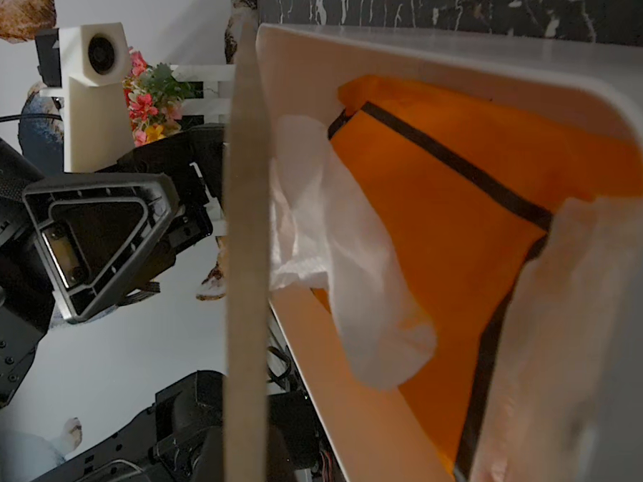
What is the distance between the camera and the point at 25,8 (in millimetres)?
567

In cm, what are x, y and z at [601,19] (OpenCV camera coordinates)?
(9.4, -7.1, 17.3)

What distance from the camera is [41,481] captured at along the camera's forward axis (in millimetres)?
418

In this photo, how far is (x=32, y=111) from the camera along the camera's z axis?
0.599 m

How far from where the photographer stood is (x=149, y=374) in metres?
0.746

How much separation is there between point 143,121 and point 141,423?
0.297 m

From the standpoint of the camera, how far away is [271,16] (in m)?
0.544

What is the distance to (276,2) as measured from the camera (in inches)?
20.62

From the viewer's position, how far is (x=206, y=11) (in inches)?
25.60

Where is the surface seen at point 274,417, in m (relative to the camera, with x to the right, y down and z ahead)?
(-0.050, 0.154, 0.477)

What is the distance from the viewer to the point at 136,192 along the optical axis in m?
0.213

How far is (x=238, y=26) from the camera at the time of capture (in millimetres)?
671

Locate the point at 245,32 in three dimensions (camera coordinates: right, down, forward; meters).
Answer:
(-0.115, -0.290, 0.676)
